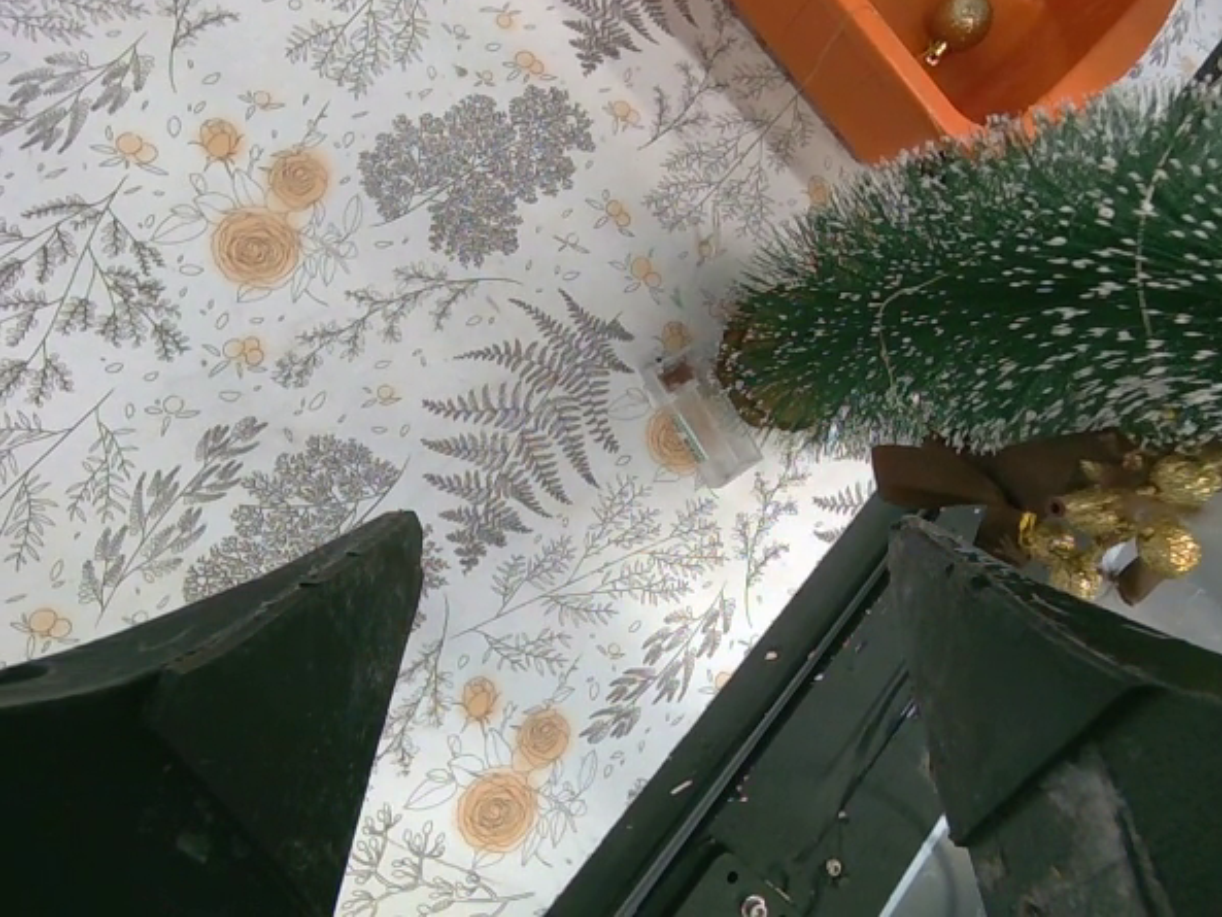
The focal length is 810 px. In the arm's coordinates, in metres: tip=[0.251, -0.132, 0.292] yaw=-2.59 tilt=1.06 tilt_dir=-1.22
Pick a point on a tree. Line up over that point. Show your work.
Tree: pixel (1099, 266)
Going straight down, the gripper lands at: (475, 547)
Offset right in the picture ≈ 0.091 m
Offset up in the picture ≈ 0.057 m
Picture right, in the arm's axes = (cos(yaw), sin(yaw)) = (cos(-2.59), sin(-2.59)) = (-0.852, -0.524)
Picture up, in the arm's axes = (-sin(yaw), cos(yaw)) = (0.524, -0.852)
Move = offset right · picture right + offset up · picture up = 0.091 · (-0.852, -0.524) + 0.057 · (0.524, -0.852) = (-0.048, -0.096) m
Goal = tip + move = (0.251, -0.132) + (-0.048, -0.096) = (0.203, -0.228) m
Distance to move = √((-0.048)² + (-0.096)²) = 0.107 m
Lined up before the move (within 0.02 m)? 0.107 ≥ 0.02, so no
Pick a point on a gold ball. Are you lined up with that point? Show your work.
Gold ball: pixel (1185, 483)
Going straight down, the gripper lands at: (475, 547)
Offset right in the picture ≈ 0.135 m
Offset up in the picture ≈ 0.015 m
Picture right, in the arm's axes = (cos(yaw), sin(yaw)) = (cos(-2.59), sin(-2.59)) = (-0.852, -0.524)
Picture up, in the arm's axes = (-sin(yaw), cos(yaw)) = (0.524, -0.852)
Move = offset right · picture right + offset up · picture up = 0.135 · (-0.852, -0.524) + 0.015 · (0.524, -0.852) = (-0.107, -0.084) m
Goal = tip + move = (0.251, -0.132) + (-0.107, -0.084) = (0.144, -0.216) m
Distance to move = √((-0.107)² + (-0.084)²) = 0.136 m
Lined up (within 0.02 m)? 0.136 ≥ 0.02, so no
